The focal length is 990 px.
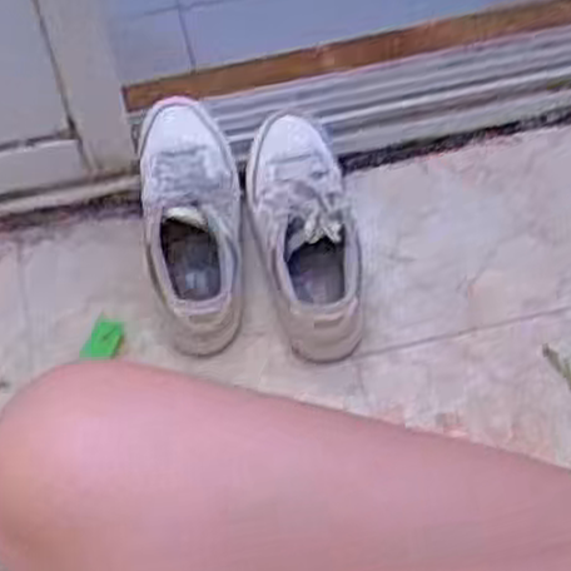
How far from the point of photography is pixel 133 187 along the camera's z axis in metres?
1.022

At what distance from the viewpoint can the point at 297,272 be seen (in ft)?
2.848

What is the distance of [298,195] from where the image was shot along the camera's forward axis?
0.881 meters

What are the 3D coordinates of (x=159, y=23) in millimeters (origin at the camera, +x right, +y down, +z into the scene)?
(-220, -457, 1768)

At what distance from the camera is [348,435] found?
0.477 meters

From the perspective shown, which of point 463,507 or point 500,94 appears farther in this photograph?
point 500,94

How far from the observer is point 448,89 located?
3.461ft

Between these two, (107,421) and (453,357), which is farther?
(453,357)

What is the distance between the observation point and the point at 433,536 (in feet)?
1.462

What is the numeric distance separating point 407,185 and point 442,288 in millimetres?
123

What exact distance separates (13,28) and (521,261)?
0.562m

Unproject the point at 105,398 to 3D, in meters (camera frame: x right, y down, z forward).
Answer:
(-0.081, 0.051, 0.440)

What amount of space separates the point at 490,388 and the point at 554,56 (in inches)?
15.81

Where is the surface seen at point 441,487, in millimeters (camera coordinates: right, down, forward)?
(74, 97, 468)

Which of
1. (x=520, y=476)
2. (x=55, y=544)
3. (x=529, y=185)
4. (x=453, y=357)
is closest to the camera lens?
(x=55, y=544)

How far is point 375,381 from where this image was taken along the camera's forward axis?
898 millimetres

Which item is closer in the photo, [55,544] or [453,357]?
[55,544]

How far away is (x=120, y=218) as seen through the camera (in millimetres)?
1030

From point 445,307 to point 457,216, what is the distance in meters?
0.106

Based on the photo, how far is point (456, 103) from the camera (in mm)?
1057

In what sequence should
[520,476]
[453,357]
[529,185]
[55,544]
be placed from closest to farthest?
[55,544] < [520,476] < [453,357] < [529,185]

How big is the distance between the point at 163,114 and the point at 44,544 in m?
0.606

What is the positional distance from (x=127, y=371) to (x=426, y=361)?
49.7 cm
